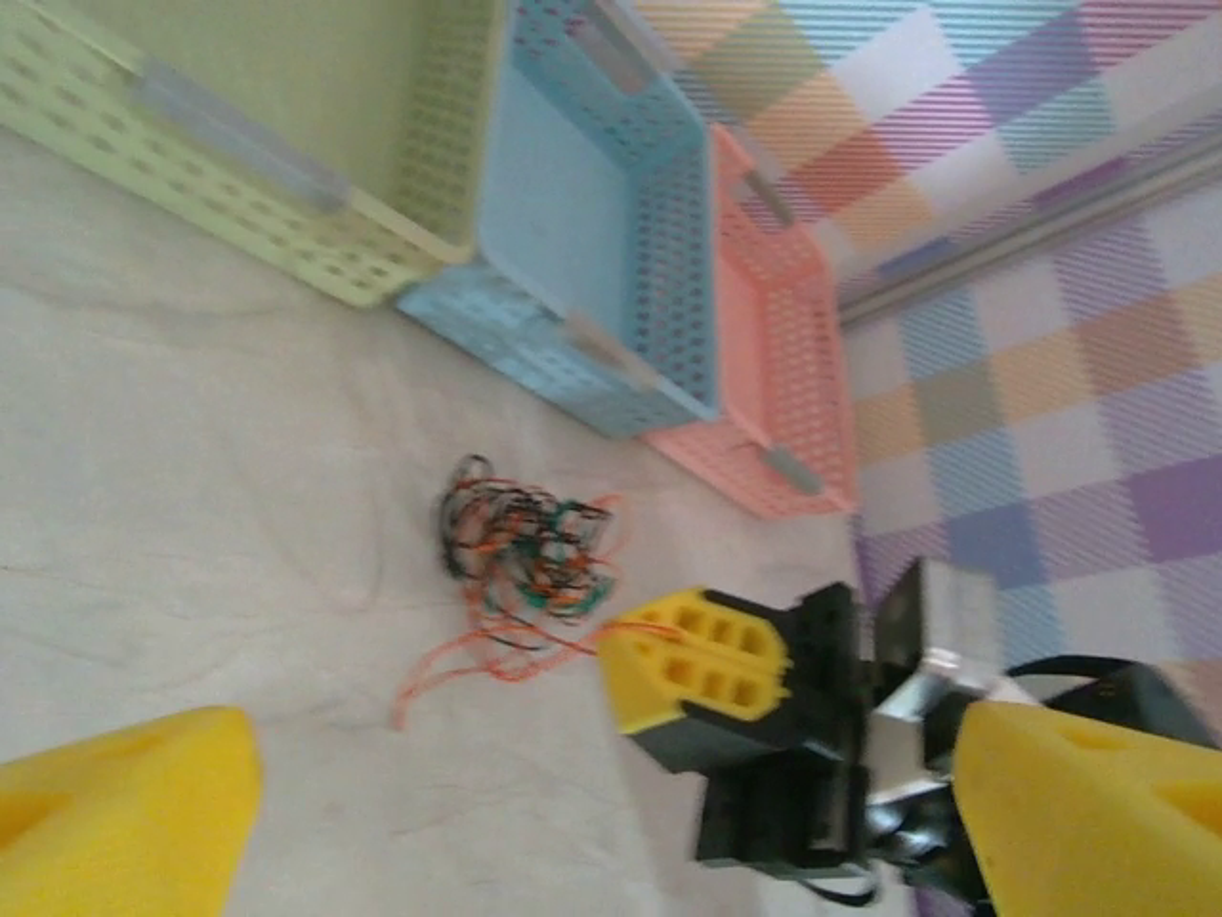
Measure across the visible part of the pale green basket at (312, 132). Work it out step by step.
Actual span ≈ 18.1 cm
Edge pixels: (60, 152), (484, 152)
Span in pixels = 484 - 60 = 424 px
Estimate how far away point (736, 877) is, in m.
0.495
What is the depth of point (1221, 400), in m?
0.690
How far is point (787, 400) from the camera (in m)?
0.711
